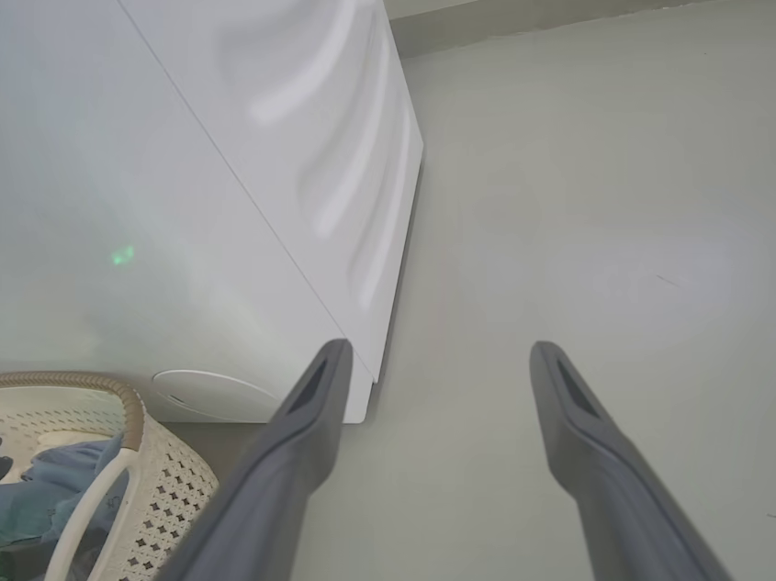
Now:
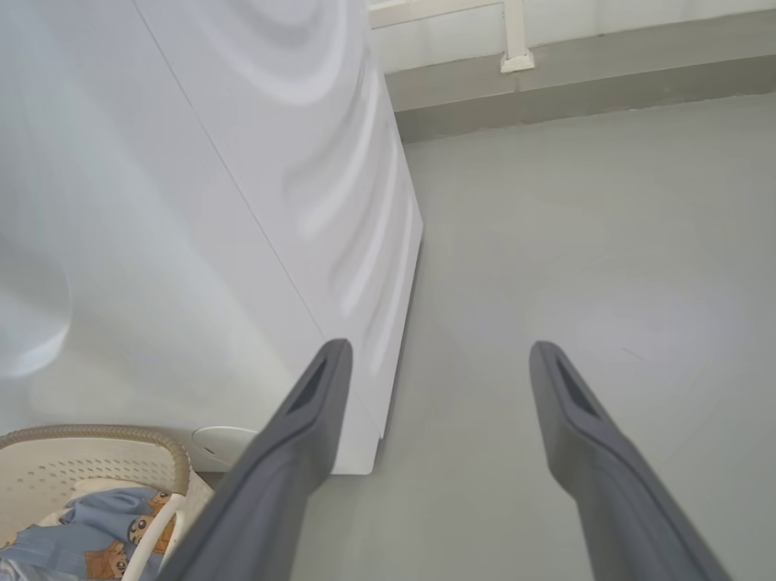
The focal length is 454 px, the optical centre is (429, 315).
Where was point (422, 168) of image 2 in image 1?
[422, 85]
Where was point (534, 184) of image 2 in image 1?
[550, 97]
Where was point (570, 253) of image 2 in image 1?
[593, 172]
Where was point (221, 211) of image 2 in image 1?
[117, 68]
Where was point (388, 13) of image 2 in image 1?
out of view
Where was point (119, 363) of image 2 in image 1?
[40, 294]
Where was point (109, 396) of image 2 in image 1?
[45, 337]
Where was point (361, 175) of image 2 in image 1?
[340, 68]
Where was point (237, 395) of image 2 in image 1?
[187, 331]
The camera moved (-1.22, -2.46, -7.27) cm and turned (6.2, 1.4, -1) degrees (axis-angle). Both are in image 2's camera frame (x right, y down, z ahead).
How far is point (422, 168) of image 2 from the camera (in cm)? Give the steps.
Match in image 1: (422, 85)
Lens distortion: small
Without the rotation = (422, 85) rotated by (-6.2, -1.4, 1) degrees = (415, 143)
Parallax in y = 143 - 168 = -25 px
Pixels from centre = 143 - 315 = -172 px
Depth = (focal length * move down - pixels from centre * move ahead) / parallax = (454 * (-2.46) - (-172) * (-7.27)) / (-25) = (-1116.84 - 1250.44) / (-25) = -2367.28 / (-25) = 94.7 cm
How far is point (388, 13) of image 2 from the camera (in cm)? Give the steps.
Match in image 1: out of view, so can't triangulate
Depth by eye ≈ 95.2 cm
